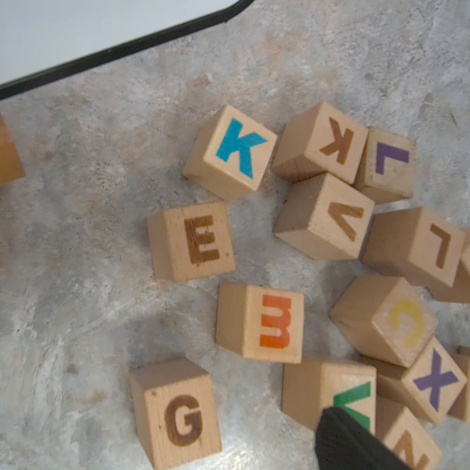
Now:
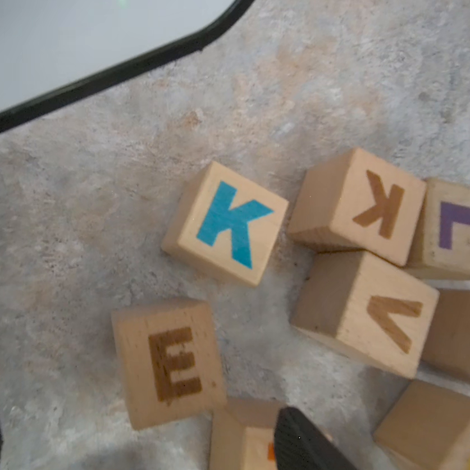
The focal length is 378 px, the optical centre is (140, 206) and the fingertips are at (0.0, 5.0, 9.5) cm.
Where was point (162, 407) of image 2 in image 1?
[193, 267]
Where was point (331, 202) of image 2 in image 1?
[305, 138]
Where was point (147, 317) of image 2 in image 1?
[183, 207]
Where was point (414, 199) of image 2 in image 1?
[360, 139]
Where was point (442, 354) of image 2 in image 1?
[376, 255]
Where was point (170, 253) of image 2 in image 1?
[189, 176]
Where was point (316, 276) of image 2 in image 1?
[291, 198]
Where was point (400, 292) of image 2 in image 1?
[350, 201]
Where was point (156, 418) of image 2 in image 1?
[189, 274]
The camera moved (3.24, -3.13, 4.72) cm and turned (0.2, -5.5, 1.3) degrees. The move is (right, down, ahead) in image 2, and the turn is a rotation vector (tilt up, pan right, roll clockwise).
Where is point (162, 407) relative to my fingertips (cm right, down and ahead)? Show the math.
In image 1: (193, 267)
Lens distortion: small
Corrected for the turn = (193, 267) rotated by (-0.2, 5.5, -1.3) degrees = (232, 268)
Disparity in y = 268 - 407 = -139 px
Pixels from centre = 268 - 206 = 62 px
Depth = (focal length × move down - pixels from centre × move ahead) / disparity = (378 × (-3.13) - 62 × 4.72) / (-139) = (-1183.14 - 292.64) / (-139) = -1475.78 / (-139) = 10.6 cm
Right of the camera ≈ 0.6 cm
Down from the camera ≈ 5.3 cm
Offset = (right, down, depth) - fingertips = (0.6, 5.3, 10.6) - (0.0, 5.0, 9.5) = (0.6, 0.3, 1.1) cm
Is that point where the fingertips would close? maybe
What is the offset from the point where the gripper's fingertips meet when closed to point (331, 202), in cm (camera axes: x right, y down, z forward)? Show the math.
In image 1: (305, 138)
Lens distortion: small, but non-square pixels can throw off triangulation
Depth ≈ 13.2 cm
Right of the camera = (x - centre x) × depth / focal length = (331 - 140) × 13.2 / 378 = 6.7 cm
Down from the camera = (y - centre y) × depth / focal length = (202 - 206) × 13.2 / 378 = -0.1 cm
Offset = (right, down, depth) - fingertips = (6.7, -0.1, 13.2) - (0.0, 5.0, 9.5) = (6.7, -5.1, 3.7) cm
Is that point where the fingertips would close? no
